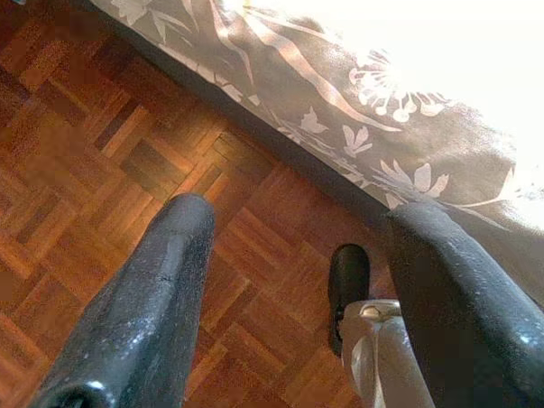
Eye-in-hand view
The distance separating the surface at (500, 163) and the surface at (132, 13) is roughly 0.434 meters.
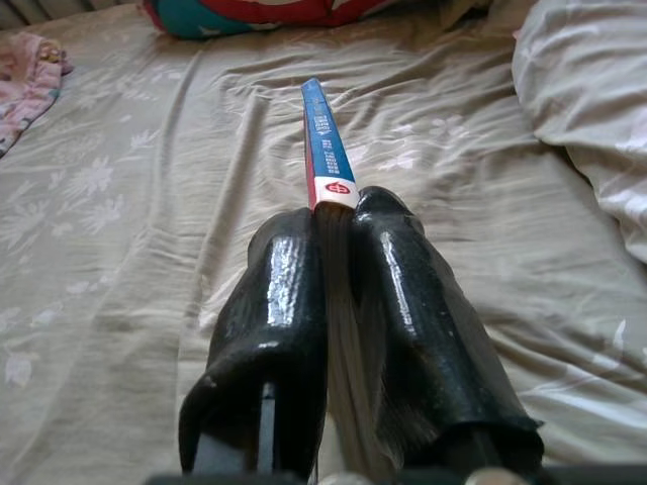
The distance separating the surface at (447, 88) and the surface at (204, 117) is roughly 0.384 meters.
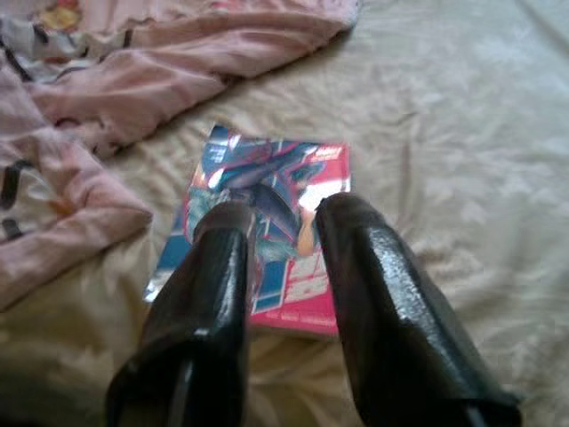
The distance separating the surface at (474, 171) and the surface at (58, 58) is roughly 0.538 meters.
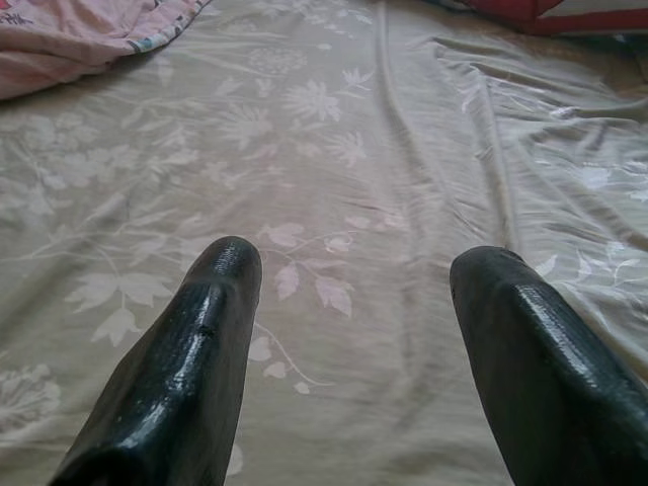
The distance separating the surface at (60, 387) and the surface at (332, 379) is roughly 0.186 meters.
